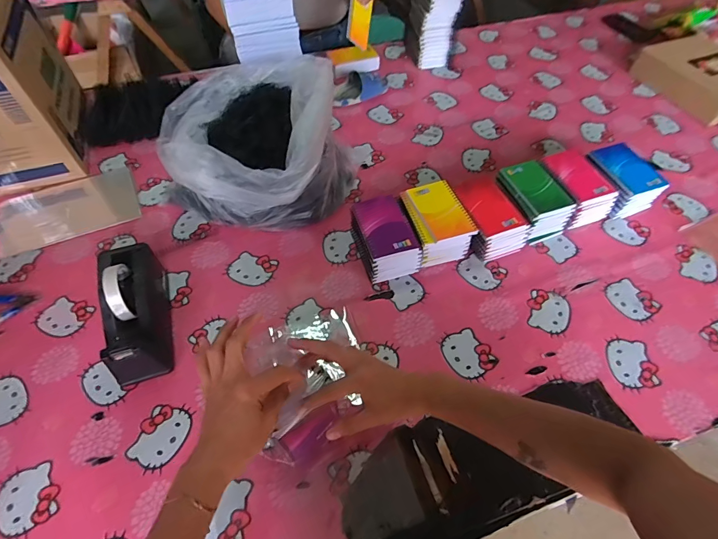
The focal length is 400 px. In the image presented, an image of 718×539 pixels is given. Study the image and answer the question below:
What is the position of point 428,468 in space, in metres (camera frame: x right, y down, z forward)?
(0.095, 0.273, 0.543)

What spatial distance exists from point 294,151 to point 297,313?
27.6 cm

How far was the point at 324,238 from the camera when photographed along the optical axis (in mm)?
779

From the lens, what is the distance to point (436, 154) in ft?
3.05

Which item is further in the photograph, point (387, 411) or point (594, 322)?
point (594, 322)

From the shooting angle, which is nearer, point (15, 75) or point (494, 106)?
point (15, 75)

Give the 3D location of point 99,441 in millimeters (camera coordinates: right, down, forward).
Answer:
(-367, 244, 560)

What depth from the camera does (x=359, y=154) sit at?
905 millimetres

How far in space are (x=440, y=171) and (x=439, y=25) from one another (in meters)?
0.47

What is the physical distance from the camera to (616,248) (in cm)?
77.8

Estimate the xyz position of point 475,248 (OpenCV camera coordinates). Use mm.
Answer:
(220, -39, 749)

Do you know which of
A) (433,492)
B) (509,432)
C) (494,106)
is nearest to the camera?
(509,432)

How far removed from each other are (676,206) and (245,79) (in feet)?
3.10

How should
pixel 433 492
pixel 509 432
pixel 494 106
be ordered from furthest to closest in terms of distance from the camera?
pixel 494 106, pixel 433 492, pixel 509 432

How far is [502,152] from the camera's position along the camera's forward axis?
0.94 meters

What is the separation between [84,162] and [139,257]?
0.44m

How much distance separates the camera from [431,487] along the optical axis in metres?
0.53

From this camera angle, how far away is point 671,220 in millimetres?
818

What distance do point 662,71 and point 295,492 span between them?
1366 mm

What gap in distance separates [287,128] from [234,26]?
28.3 centimetres

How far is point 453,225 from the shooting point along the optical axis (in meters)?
0.69

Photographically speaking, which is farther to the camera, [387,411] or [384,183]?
[384,183]

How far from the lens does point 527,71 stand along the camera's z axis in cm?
115.2
